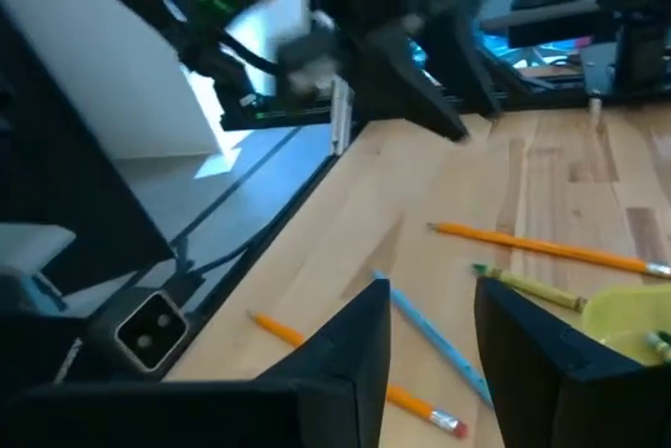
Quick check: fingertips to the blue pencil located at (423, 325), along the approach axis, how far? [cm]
13.8 cm
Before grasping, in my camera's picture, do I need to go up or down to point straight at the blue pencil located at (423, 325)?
Down
